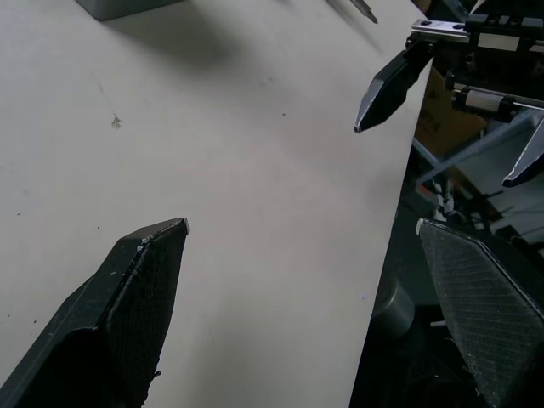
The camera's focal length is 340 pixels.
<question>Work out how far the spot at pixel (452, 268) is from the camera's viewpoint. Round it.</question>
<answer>3 inches</answer>
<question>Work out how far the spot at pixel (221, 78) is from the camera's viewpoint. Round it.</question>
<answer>8 inches</answer>
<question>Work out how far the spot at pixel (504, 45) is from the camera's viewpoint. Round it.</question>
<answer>7 inches</answer>
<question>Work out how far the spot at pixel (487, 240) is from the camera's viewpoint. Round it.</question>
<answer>3 inches</answer>
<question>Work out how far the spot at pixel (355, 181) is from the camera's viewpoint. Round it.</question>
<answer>9 inches</answer>
